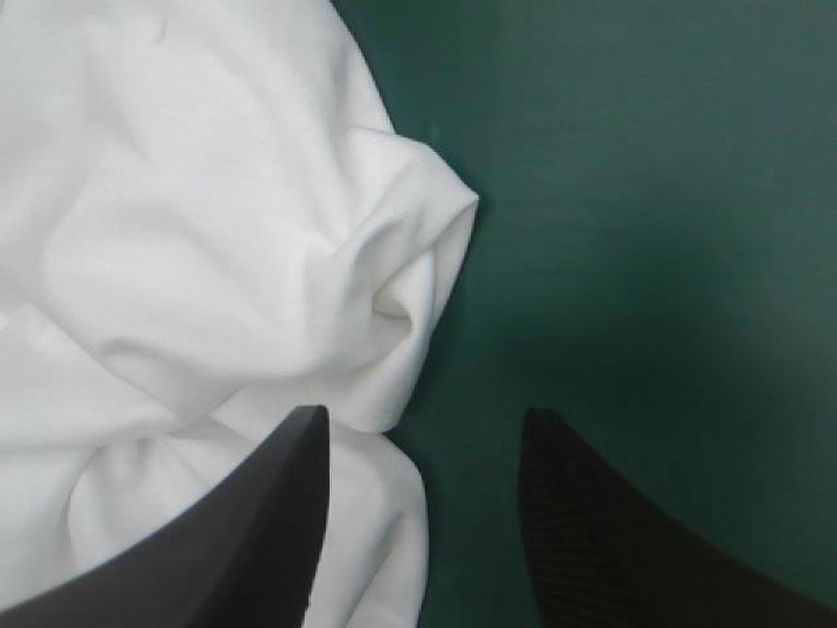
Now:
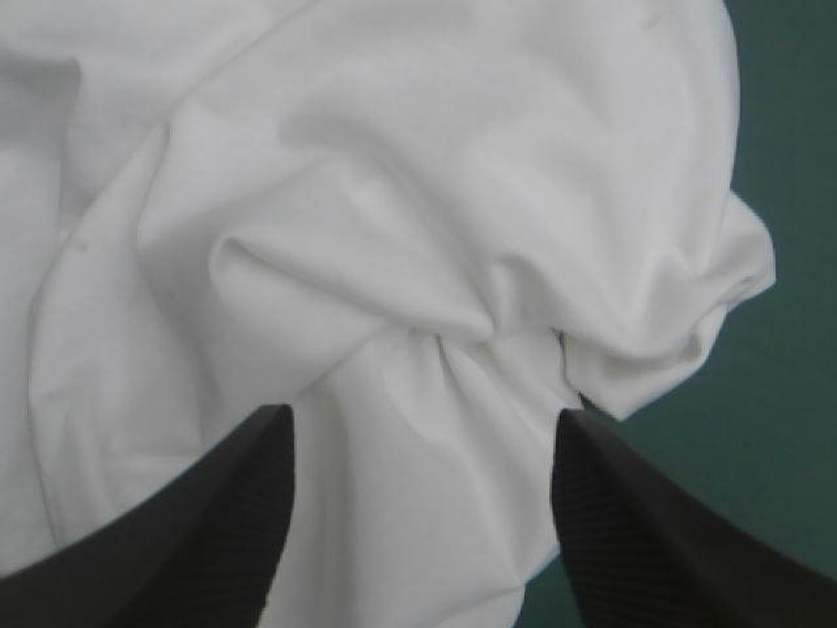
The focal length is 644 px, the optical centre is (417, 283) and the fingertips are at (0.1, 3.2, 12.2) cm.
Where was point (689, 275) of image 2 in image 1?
[331, 252]
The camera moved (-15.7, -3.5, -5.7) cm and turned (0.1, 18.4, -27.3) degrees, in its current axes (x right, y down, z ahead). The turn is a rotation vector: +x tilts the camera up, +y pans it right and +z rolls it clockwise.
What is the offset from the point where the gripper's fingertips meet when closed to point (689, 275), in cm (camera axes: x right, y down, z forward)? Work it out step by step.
Match in image 1: (331, 252)
Lens distortion: small
Corrected for the turn = (331, 252) rotated by (-0.1, -18.4, 27.3) degrees = (139, 159)
Shift in x = 139 - 689 = -550 px
Pixels from centre = 139 - 417 = -278 px
Depth = (focal length * move right - pixels from centre * move ahead) / shift = (644 * (-15.7) - (-278) * (-5.7)) / (-550) = (-10110.8 - 1584.6) / (-550) = -11695.4 / (-550) = 21.3 cm
Right of the camera = (x - centre x) * depth / focal length = (689 - 417) * 21.3 / 644 = 9.0 cm
Down from the camera = (y - centre y) * depth / focal length = (275 - 283) * 21.3 / 644 = -0.3 cm
Offset = (right, down, depth) - fingertips = (9.0, -0.3, 21.3) - (0.1, 3.2, 12.2) = (8.9, -3.5, 9.1) cm
Between the fingers? no
